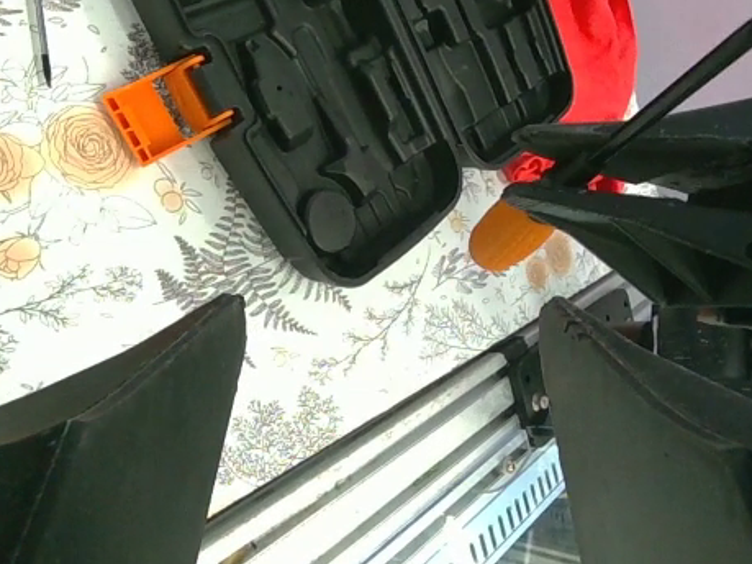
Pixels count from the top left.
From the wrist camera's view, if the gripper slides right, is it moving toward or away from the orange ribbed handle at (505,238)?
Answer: Toward
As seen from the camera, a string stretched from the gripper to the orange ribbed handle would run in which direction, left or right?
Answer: Right
